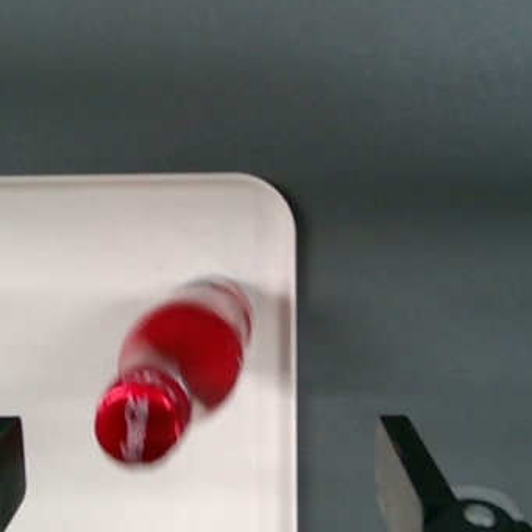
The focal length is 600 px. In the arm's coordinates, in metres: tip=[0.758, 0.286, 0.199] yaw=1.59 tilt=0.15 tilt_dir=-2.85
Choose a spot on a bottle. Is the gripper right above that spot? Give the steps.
Bottle: pixel (184, 348)
Spot straight below the gripper: (216, 363)
Error right in the picture: about -0.011 m
Error up in the picture: about 0.006 m
Picture right, in the arm's axes = (cos(yaw), sin(yaw)) = (cos(1.59), sin(1.59)) = (-0.019, 1.000)
Picture up, in the arm's axes = (-sin(yaw), cos(yaw)) = (-1.000, -0.019)
Move = error right * picture right + error up * picture up = -0.011 * (-0.019, 1.000) + 0.006 * (-1.000, -0.019) = (-0.006, -0.011) m
New position = tip + move = (0.758, 0.286) + (-0.006, -0.011) = (0.752, 0.275) m
Length of the move = sqrt((-0.006)^2 + (-0.011)^2) = 0.013 m
Lined up (within 0.02 m)? 0.013 < 0.02, so yes
